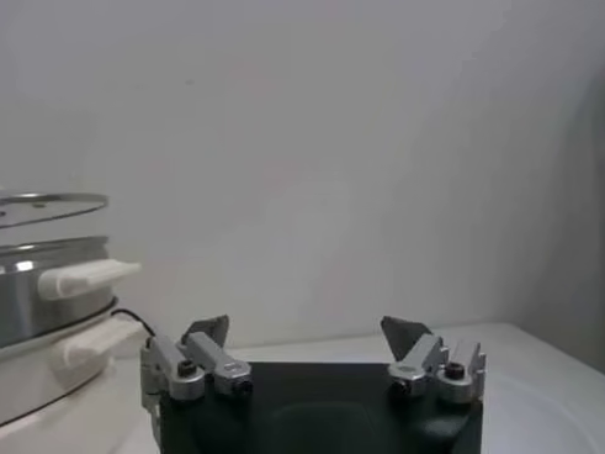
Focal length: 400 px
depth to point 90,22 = 0.667 m
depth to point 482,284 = 0.706 m
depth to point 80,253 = 0.357 m
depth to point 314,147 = 0.686 m
